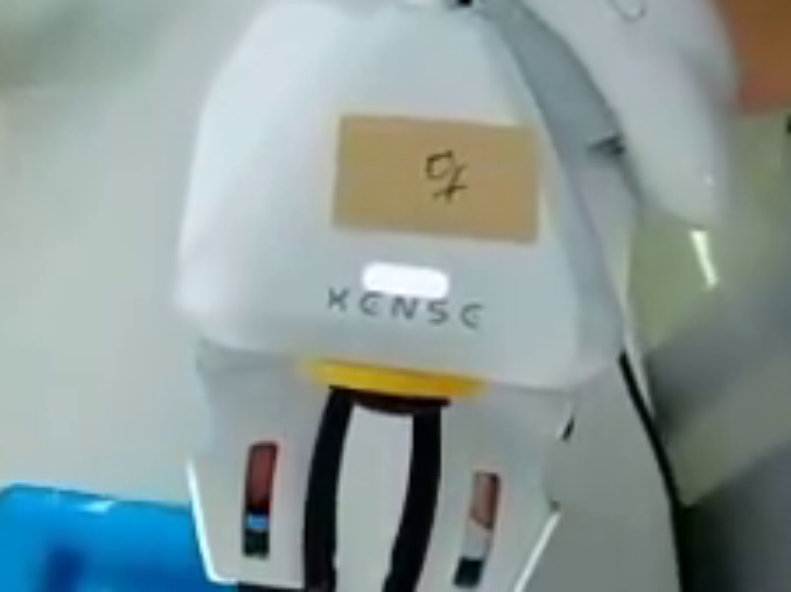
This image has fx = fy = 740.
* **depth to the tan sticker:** 9cm
